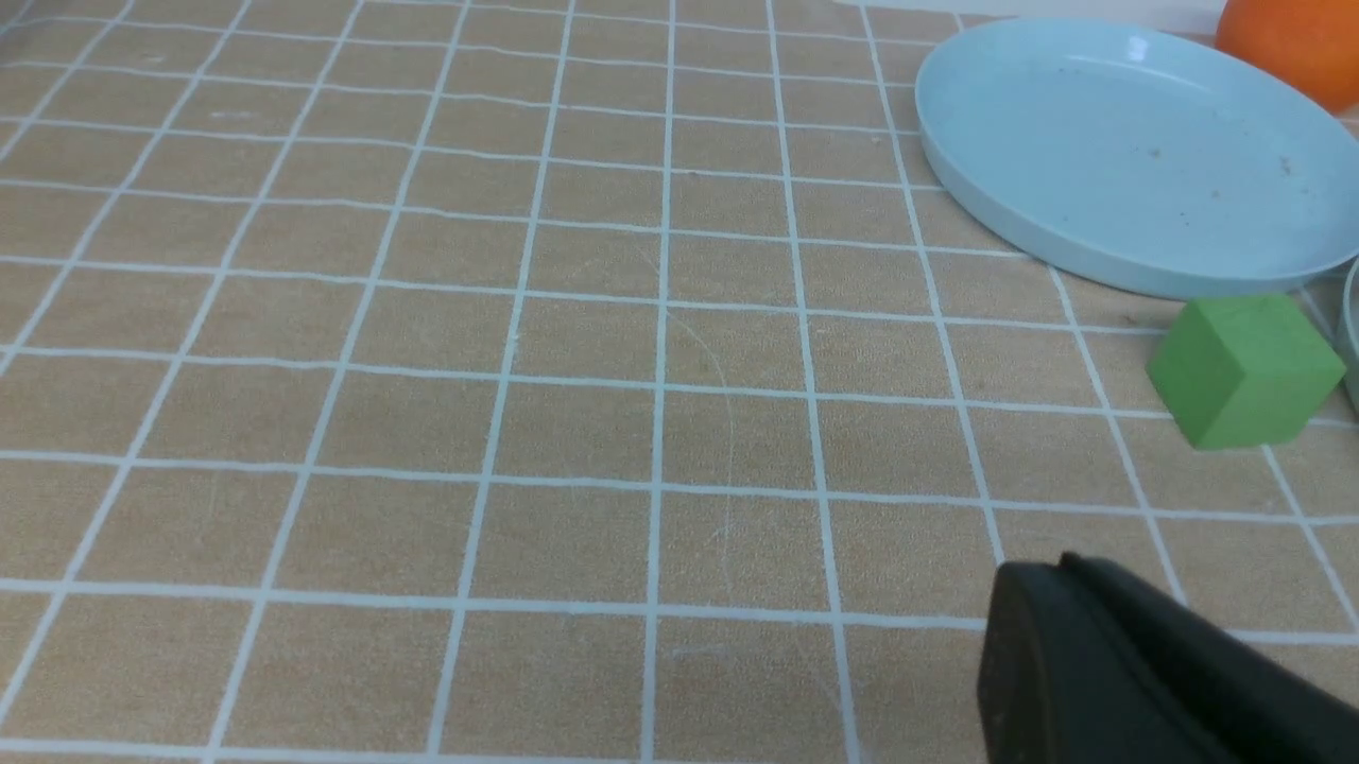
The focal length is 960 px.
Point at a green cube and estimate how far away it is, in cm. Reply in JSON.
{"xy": [1243, 371], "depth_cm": 26.7}
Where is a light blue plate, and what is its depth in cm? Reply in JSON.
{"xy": [1135, 150], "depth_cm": 40.0}
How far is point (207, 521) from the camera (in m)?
0.231
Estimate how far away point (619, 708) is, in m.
0.211
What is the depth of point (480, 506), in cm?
24.4
